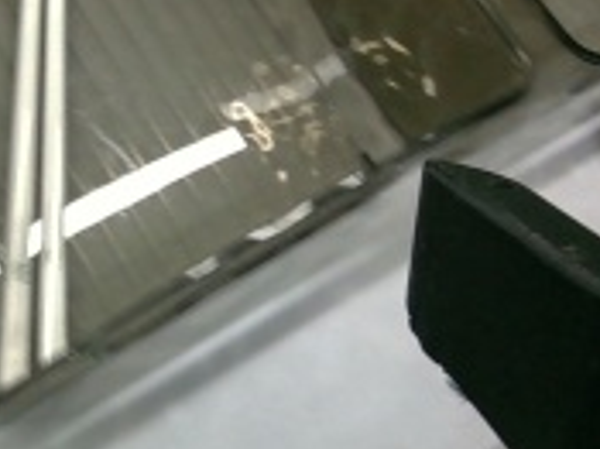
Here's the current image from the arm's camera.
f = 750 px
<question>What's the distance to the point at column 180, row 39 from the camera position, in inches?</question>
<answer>9.7 inches</answer>
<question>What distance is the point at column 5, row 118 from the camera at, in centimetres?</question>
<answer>21.5 centimetres</answer>
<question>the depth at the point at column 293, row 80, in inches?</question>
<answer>10.1 inches</answer>
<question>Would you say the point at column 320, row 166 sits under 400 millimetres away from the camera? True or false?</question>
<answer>true</answer>
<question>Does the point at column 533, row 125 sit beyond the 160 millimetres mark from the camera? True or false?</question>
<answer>true</answer>
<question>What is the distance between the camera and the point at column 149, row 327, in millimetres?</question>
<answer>208 millimetres</answer>
